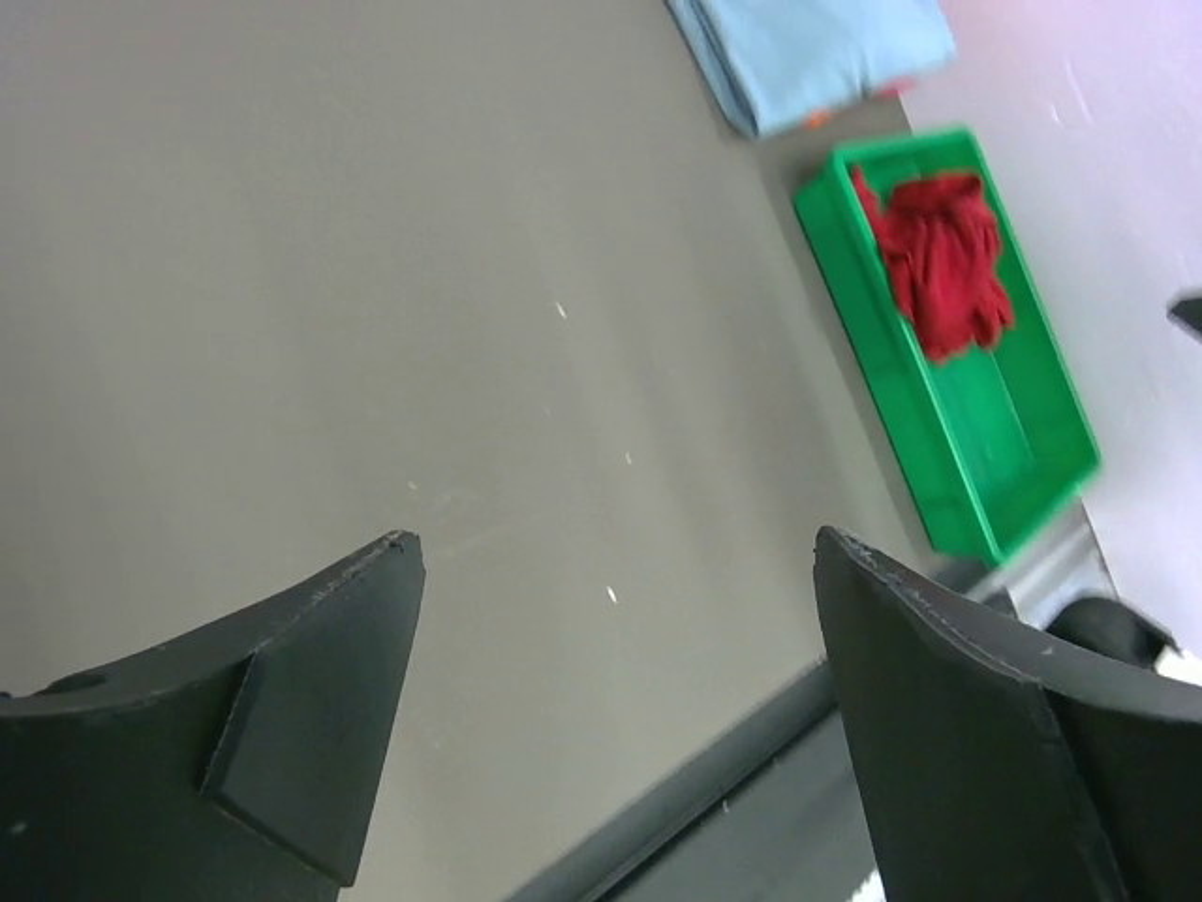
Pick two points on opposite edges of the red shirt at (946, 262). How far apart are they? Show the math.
True size ≈ 16.7 cm
Endpoints: (917, 180), (975, 344)
Size in the image = sqrt((975 - 917)^2 + (344 - 180)^2) = 174 px
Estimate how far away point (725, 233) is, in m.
0.588
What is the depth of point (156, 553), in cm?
33.4
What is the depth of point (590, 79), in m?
0.541
